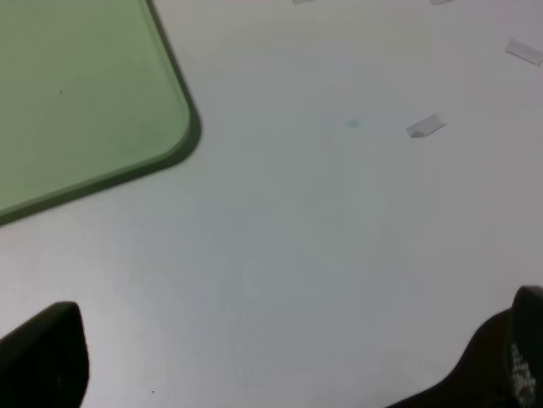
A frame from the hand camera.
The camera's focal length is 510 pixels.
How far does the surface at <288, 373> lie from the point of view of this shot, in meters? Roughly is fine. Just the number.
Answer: 0.32
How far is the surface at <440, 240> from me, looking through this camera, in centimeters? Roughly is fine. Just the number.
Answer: 36
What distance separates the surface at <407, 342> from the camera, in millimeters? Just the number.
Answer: 329
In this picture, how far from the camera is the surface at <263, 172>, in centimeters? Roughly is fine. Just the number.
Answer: 37
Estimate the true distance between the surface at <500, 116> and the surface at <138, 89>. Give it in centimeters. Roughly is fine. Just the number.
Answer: 28
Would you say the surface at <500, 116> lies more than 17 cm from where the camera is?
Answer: Yes
